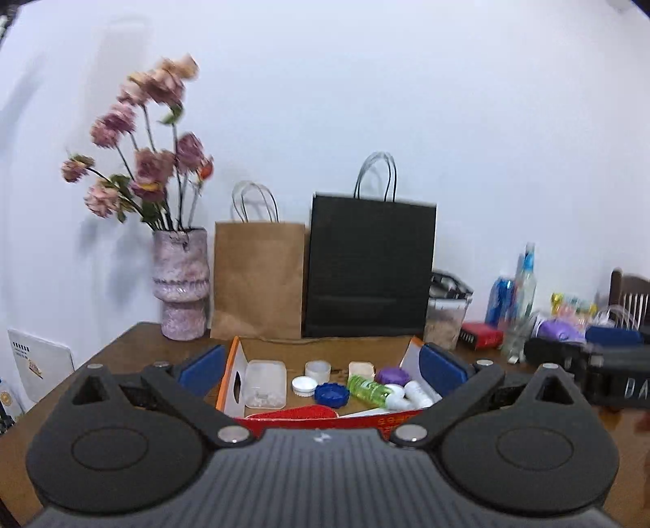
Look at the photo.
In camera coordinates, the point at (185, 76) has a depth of 349 mm.
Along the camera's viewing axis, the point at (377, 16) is 578 mm out.
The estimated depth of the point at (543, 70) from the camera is 610 mm.
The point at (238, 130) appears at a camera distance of 628 mm.
